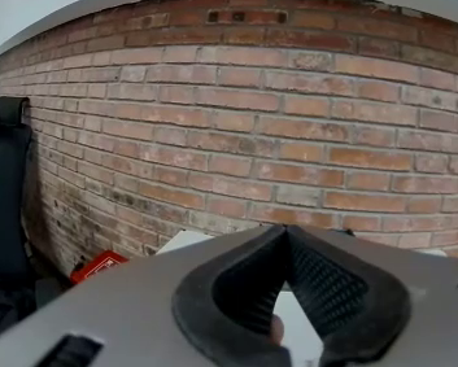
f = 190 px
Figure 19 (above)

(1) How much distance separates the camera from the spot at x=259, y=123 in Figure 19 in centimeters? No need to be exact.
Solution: 47
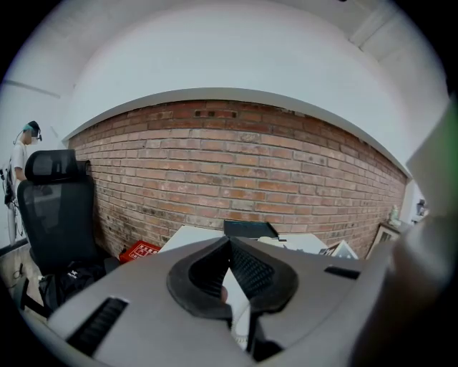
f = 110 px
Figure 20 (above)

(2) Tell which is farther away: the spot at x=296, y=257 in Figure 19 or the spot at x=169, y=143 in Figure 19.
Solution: spot at x=169, y=143 in Figure 19
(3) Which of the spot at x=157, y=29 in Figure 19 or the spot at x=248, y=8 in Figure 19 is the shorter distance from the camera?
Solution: spot at x=248, y=8 in Figure 19
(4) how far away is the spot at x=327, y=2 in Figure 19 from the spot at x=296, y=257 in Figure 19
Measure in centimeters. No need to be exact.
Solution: 57
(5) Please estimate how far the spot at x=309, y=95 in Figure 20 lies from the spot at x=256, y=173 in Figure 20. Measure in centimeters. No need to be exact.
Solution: 46
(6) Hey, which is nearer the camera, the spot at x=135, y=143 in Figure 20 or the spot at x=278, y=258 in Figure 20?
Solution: spot at x=278, y=258 in Figure 20
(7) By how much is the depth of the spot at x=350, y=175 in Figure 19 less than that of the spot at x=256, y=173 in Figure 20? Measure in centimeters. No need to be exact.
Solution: 10
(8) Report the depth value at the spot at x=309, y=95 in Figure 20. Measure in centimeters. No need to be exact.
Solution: 35
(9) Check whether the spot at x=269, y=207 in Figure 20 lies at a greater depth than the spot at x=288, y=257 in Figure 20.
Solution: Yes.
